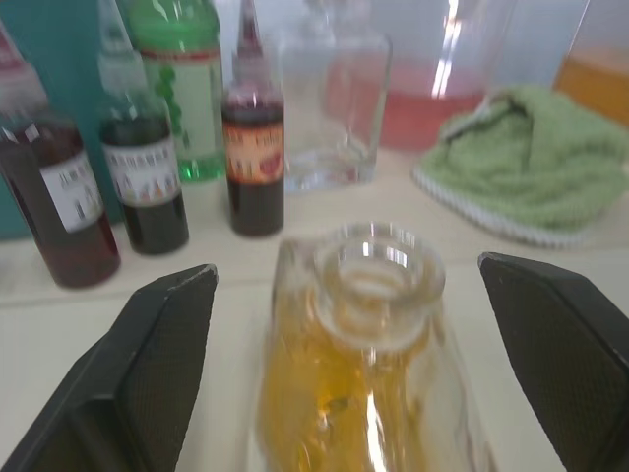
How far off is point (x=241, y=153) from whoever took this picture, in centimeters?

23.7

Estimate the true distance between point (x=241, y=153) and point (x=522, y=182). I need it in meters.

0.210

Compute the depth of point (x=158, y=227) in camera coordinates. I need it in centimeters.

24.0

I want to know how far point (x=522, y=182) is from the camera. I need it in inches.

11.6

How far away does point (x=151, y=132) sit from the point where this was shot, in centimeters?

21.4

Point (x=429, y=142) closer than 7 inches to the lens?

no

